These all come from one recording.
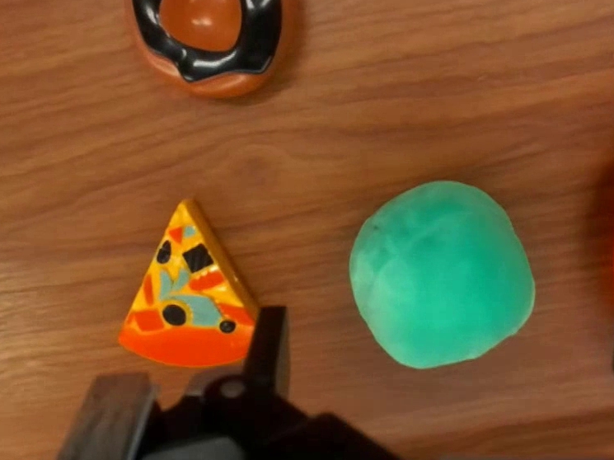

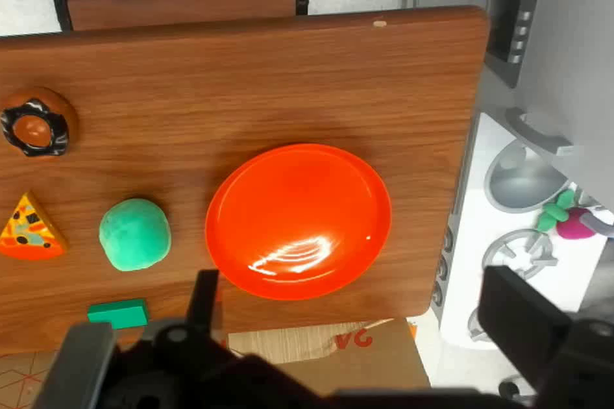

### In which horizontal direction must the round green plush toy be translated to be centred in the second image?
Right

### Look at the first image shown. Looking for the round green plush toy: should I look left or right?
Right

